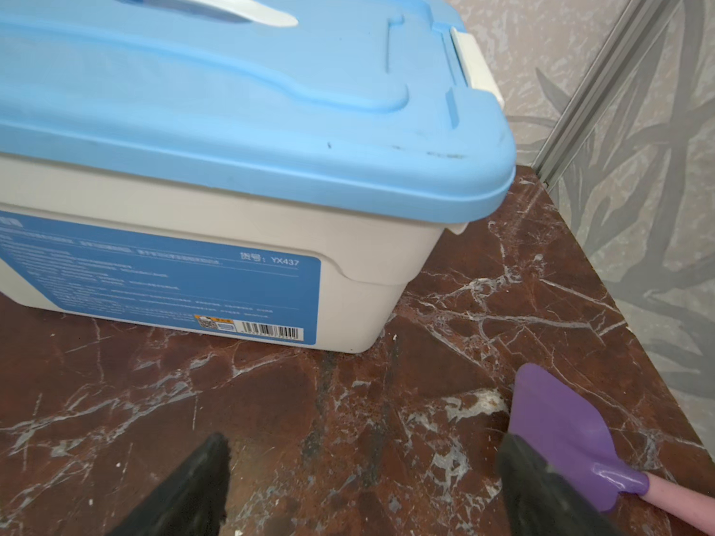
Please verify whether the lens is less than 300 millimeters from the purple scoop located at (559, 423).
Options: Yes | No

Yes

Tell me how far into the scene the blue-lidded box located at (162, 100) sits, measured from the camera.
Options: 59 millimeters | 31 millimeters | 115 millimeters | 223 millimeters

115 millimeters

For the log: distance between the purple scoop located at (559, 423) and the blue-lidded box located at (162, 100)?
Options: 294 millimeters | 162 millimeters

294 millimeters

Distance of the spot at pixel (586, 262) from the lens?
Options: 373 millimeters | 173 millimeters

373 millimeters

